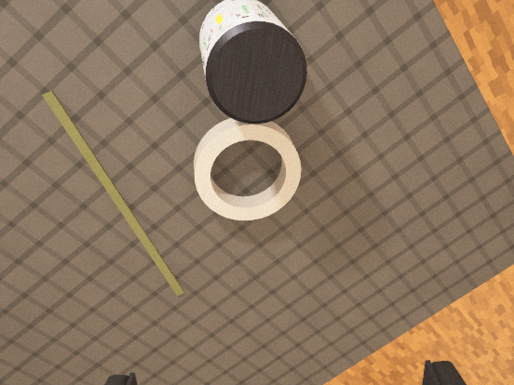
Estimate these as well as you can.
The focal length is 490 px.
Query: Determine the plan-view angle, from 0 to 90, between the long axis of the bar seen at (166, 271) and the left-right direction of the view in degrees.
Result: 69°
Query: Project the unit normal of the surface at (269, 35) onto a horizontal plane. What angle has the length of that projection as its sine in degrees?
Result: 1°
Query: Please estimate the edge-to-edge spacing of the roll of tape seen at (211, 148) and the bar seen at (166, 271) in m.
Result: 0.08 metres
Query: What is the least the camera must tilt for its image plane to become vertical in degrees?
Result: 59°
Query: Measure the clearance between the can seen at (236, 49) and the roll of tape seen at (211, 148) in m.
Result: 0.03 metres
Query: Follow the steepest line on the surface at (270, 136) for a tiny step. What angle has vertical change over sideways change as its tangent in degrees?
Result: 0°
